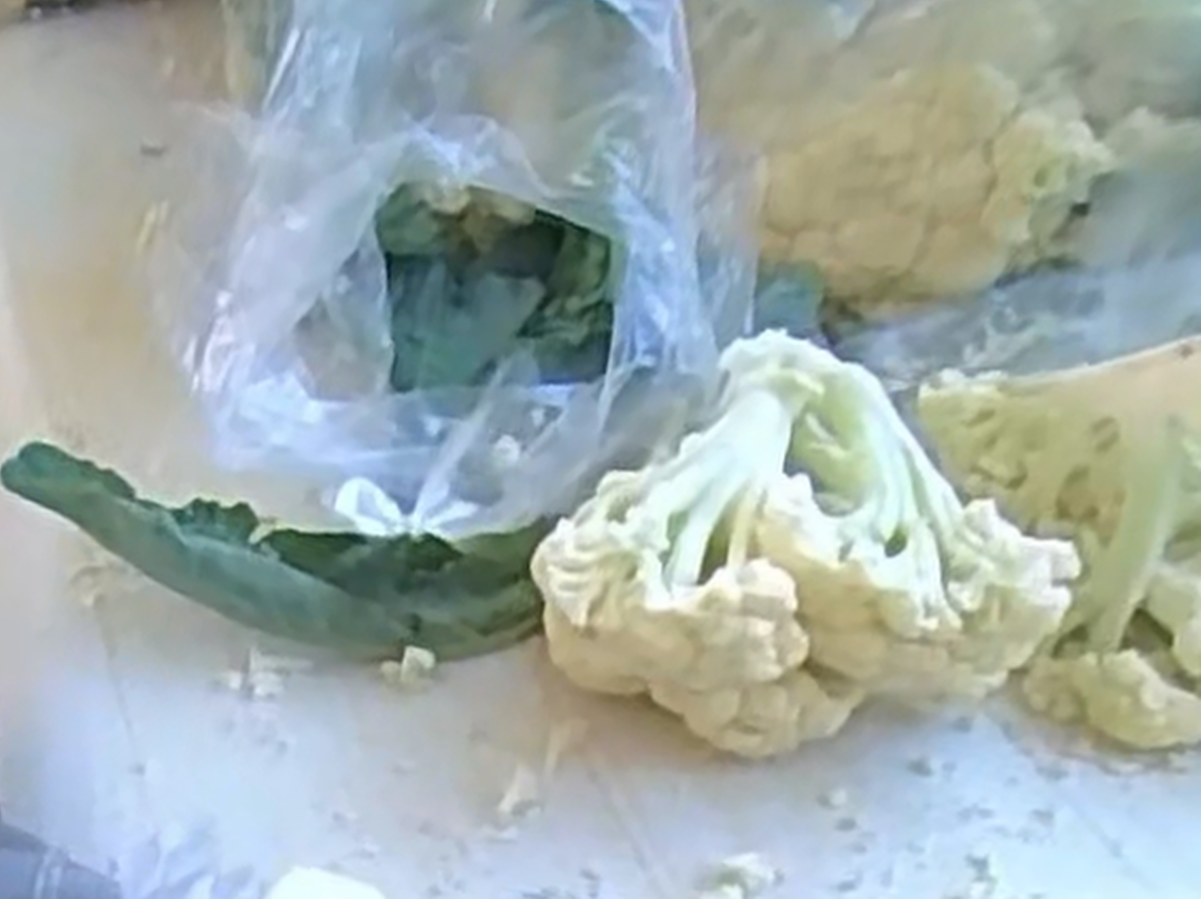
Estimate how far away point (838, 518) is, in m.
0.440
